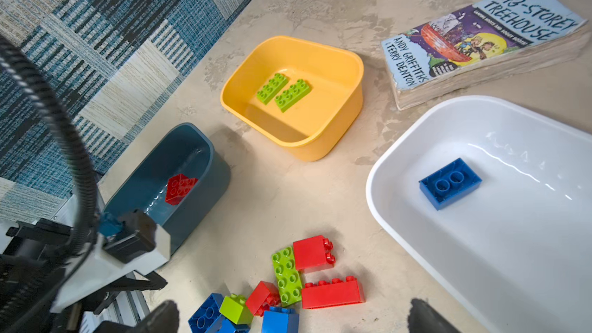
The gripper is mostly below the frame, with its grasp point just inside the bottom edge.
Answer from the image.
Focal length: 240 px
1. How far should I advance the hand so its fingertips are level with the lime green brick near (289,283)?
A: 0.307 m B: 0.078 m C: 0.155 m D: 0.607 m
C
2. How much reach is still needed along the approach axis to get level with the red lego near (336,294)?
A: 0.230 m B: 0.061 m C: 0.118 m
C
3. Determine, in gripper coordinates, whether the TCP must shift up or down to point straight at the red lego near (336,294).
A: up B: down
B
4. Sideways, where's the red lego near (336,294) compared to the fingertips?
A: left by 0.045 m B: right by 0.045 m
B
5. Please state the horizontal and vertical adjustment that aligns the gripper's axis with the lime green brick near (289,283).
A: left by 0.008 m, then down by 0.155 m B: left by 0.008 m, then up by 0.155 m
A
